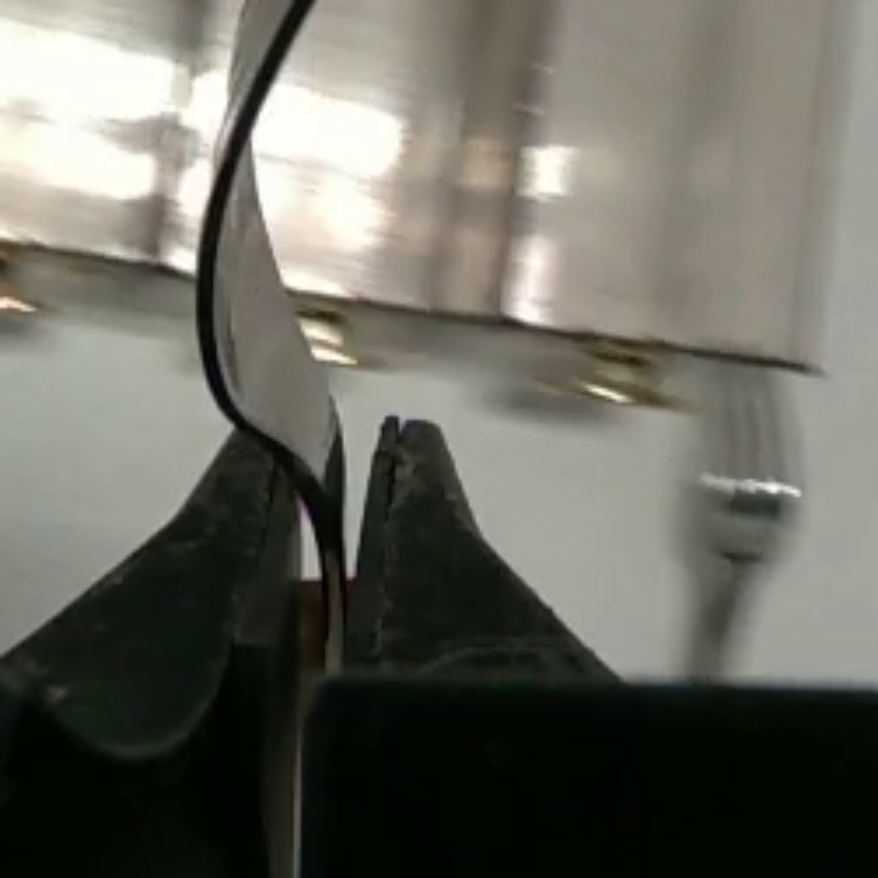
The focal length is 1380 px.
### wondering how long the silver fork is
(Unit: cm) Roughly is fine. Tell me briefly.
Lengthwise, the silver fork comes in at around 7 cm.

